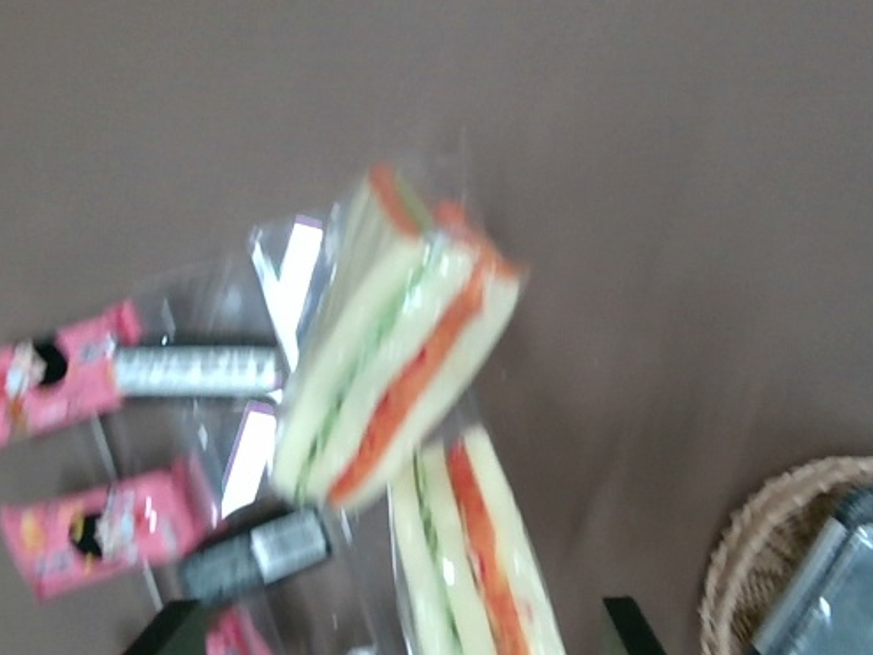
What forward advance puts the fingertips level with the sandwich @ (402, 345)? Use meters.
Around 0.080 meters.
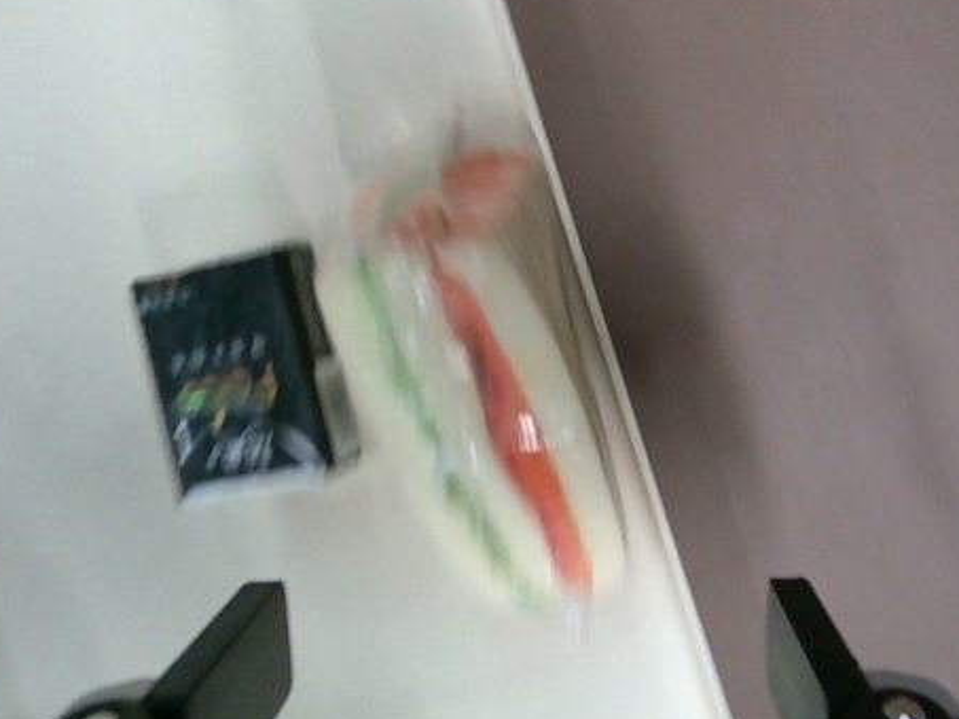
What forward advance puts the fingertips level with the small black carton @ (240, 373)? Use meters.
Around 0.098 meters.
